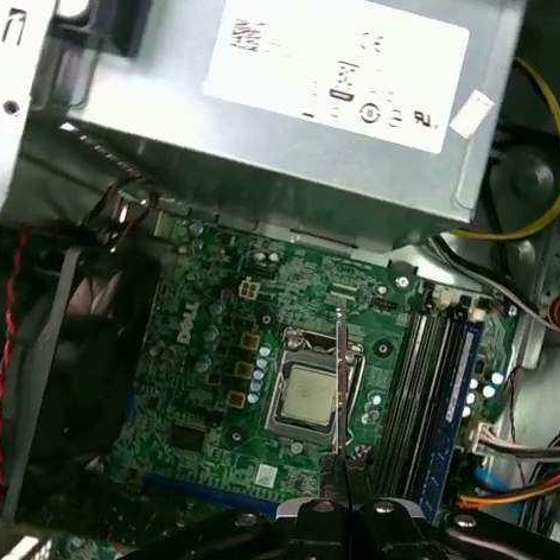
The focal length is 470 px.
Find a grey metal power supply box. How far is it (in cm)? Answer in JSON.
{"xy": [331, 119], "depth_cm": 15.1}
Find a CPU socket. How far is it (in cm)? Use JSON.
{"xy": [301, 406], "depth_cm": 28.8}
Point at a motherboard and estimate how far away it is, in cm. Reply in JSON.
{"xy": [230, 424], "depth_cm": 29.3}
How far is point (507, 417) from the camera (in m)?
0.311
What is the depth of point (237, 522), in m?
0.105
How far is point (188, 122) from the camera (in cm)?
15.0
